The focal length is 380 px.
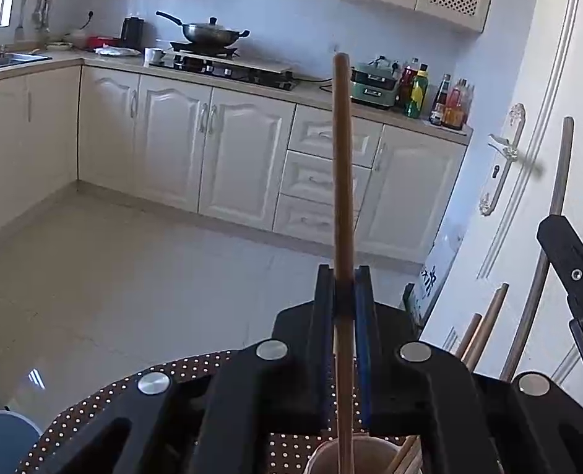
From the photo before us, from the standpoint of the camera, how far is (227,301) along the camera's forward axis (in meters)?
1.54

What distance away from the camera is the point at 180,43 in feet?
5.79

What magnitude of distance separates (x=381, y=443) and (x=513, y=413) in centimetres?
20.3

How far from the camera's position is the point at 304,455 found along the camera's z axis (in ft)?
1.06

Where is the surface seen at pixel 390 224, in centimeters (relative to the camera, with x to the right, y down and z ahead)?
(47.6, -5.8, 180.8)

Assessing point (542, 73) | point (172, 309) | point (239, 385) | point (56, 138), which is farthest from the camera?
point (56, 138)

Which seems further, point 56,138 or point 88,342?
point 56,138

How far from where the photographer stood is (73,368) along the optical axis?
3.530ft

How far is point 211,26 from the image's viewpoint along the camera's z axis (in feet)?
5.58

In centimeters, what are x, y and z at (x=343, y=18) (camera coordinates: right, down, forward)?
(25.8, -117.3, 182.8)

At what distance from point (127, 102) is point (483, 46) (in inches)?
69.29

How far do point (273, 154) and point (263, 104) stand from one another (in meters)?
0.23

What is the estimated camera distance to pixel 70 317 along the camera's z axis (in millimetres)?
1247

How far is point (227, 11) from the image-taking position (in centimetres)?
188.6

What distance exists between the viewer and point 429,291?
125.5 cm

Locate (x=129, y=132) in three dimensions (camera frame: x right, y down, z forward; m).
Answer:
(-0.833, -0.496, 1.777)

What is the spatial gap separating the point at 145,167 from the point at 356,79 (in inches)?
44.93

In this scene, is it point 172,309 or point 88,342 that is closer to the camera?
point 88,342

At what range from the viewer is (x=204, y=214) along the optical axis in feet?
6.38

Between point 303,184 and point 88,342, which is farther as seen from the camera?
point 303,184

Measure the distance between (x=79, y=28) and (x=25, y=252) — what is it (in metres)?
1.55

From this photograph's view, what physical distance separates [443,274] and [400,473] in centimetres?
108.6

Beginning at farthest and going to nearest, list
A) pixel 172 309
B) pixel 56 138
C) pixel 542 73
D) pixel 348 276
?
pixel 56 138 > pixel 172 309 > pixel 542 73 > pixel 348 276
